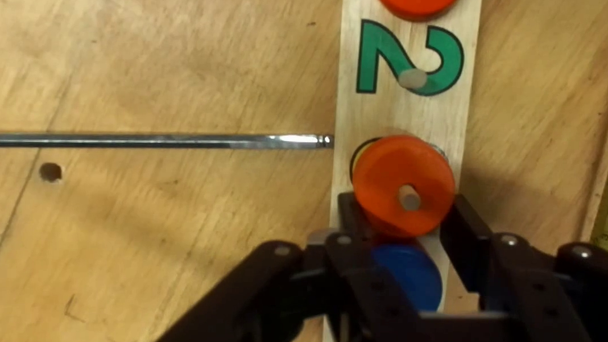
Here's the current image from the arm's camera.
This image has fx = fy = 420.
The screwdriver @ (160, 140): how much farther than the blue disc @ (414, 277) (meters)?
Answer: 0.028
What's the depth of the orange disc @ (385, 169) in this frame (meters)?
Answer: 0.150
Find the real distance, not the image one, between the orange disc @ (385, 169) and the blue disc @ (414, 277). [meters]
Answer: 0.041
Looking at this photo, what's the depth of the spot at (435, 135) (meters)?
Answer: 0.169
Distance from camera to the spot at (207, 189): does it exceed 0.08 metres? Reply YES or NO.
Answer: YES
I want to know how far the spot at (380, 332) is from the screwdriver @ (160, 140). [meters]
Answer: 0.133
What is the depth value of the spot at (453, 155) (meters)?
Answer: 0.171
